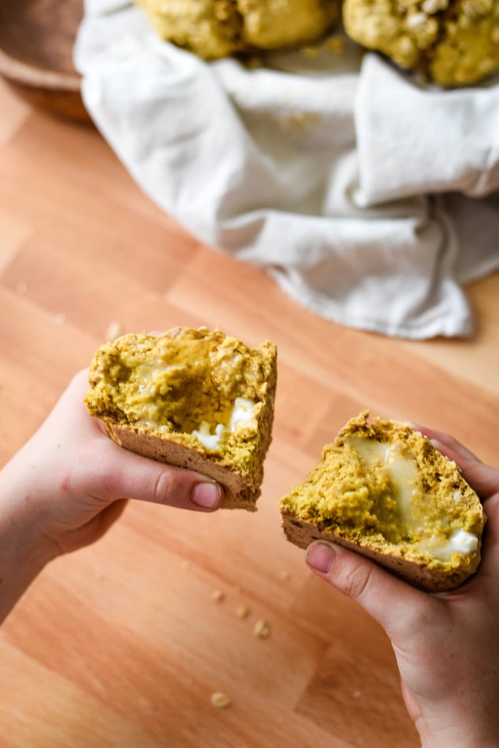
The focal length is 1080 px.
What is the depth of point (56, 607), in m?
0.558
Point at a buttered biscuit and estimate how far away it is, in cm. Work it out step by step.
Location: (390, 505)
Edge pixels: (314, 469), (478, 545)
Span in pixels = √((478 - 314)² + (545 - 469)²) = 181 px
True span ≈ 7.2 cm
Depth = focal length × true span / span in pixels = 1080 × 7.2 / 181 = 43.0 cm
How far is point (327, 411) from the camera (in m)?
0.603
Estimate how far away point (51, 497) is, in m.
0.493
